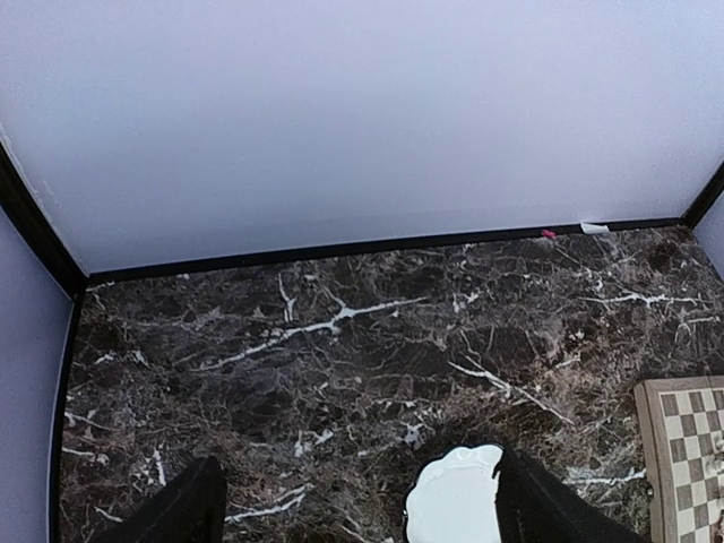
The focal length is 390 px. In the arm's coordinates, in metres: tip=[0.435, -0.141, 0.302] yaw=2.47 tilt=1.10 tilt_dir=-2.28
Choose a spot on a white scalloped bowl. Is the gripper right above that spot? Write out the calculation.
White scalloped bowl: pixel (450, 500)
Spot straight below the gripper: (337, 520)
Offset right in the image ≈ 0.109 m
Offset up in the image ≈ 0.015 m
Image right, in the arm's axes = (cos(yaw), sin(yaw)) = (cos(2.47), sin(2.47)) = (-0.783, 0.622)
Image up, in the arm's axes = (-sin(yaw), cos(yaw)) = (-0.622, -0.783)
Move = offset right · image right + offset up · image up = 0.109 · (-0.783, 0.622) + 0.015 · (-0.622, -0.783) = (-0.095, 0.056) m
New position = tip + move = (0.435, -0.141) + (-0.095, 0.056) = (0.340, -0.085) m
Length of the move = √((-0.095)² + 0.056²) = 0.110 m
Lined up (within 0.02 m)? 0.110 ≥ 0.02, so no
